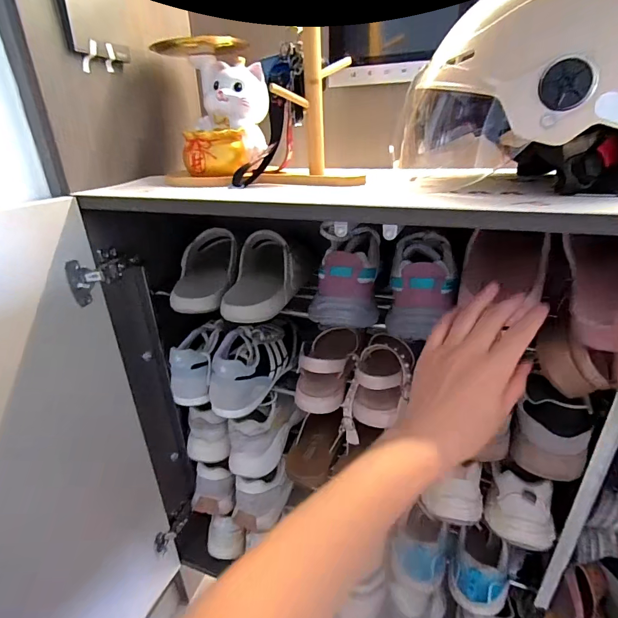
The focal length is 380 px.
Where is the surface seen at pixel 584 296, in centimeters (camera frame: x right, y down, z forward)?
(28.1, -1.3, 38.3)

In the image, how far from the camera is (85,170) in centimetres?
47.6

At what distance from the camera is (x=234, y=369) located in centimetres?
53.8

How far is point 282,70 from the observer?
0.435 meters

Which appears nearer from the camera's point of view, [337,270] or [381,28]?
[337,270]

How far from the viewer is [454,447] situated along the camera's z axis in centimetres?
29.0

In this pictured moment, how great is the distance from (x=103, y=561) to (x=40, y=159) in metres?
0.642

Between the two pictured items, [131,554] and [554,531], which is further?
[131,554]

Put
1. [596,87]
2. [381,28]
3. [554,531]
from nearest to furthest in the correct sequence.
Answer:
[596,87] → [554,531] → [381,28]

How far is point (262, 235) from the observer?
575 mm

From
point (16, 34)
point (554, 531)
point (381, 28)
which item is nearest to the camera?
point (16, 34)

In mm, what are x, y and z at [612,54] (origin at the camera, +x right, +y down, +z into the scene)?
(231, -194, 286)

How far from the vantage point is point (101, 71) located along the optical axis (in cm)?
47.5

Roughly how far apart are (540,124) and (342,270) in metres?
0.235

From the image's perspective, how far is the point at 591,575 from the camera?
0.542 m

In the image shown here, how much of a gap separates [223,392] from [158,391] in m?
0.178

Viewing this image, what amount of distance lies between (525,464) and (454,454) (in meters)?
0.244

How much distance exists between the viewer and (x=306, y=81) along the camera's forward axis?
16.93 inches

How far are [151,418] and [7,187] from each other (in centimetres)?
39.8

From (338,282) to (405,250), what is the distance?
0.341 ft

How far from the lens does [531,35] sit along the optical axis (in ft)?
0.996

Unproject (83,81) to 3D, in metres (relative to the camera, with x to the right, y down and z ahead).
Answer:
(-0.274, -0.276, 0.455)

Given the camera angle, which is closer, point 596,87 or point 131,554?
point 596,87
